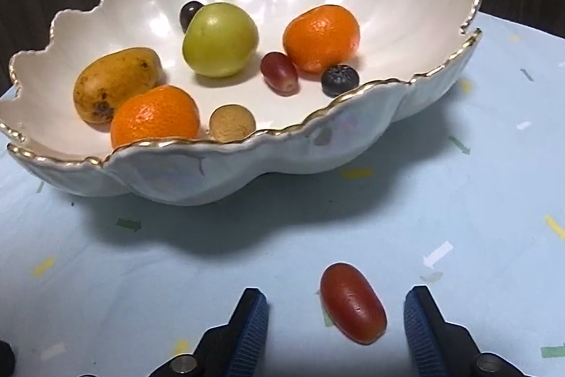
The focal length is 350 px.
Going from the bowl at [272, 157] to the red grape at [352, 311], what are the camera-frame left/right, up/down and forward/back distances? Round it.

Right by 2 cm / down by 5 cm / forward by 1 cm

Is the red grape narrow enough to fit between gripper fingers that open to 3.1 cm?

Yes

